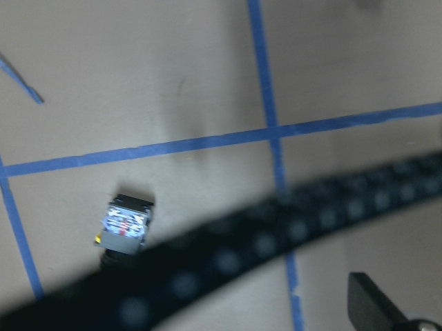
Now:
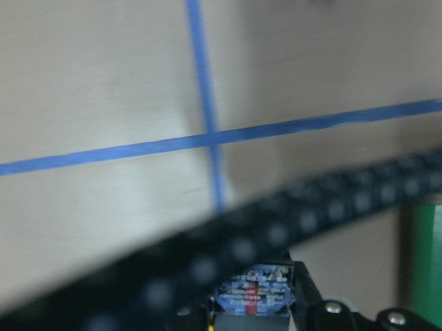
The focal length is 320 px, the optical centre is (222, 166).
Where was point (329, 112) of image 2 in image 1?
[381, 108]
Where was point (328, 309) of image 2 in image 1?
on the gripper
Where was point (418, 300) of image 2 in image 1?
out of view
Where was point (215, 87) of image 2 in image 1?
[277, 86]
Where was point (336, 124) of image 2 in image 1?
[387, 119]
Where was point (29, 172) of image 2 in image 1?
[102, 164]
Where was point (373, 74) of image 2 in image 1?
[421, 73]
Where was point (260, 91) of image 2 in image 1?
[318, 89]
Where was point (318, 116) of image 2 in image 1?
[371, 112]
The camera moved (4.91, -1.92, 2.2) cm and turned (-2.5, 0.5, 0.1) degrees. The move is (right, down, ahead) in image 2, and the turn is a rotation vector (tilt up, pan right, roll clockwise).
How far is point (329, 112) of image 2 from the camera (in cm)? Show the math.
Match in image 1: (381, 108)
Lens distortion: small
Corrected for the turn = (381, 108) rotated by (2.5, -0.5, -0.1) degrees = (379, 93)
Parallax in x = 379 - 329 = 50 px
Pixels from centre = 379 - 222 = 157 px
Depth = (focal length * move right - pixels from centre * move ahead) / parallax = (320 * 4.91 - 157 * 2.2) / 50 = (1571.2 - 345.4) / 50 = 1225.8 / 50 = 24.5 cm
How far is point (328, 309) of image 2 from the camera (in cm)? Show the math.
Match in image 1: it moves with the camera, so can't triangulate
Depth by eye ≈ 10.9 cm
